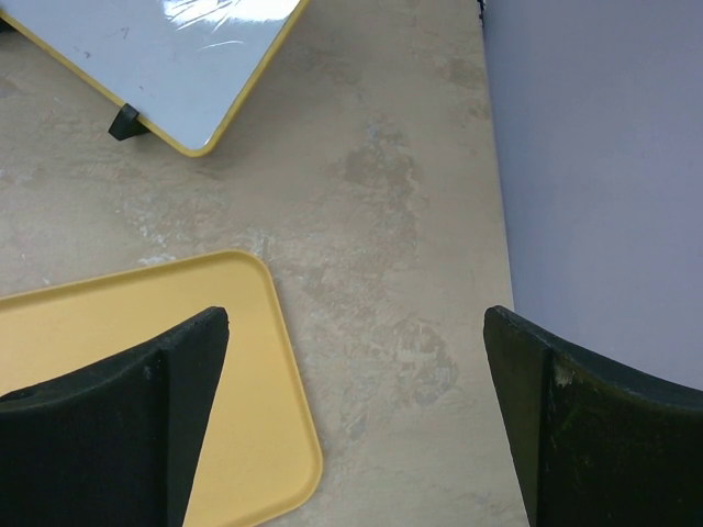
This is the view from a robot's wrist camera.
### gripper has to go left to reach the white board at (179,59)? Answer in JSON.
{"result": true}

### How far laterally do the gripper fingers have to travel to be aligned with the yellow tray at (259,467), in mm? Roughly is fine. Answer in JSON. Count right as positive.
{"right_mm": -79}

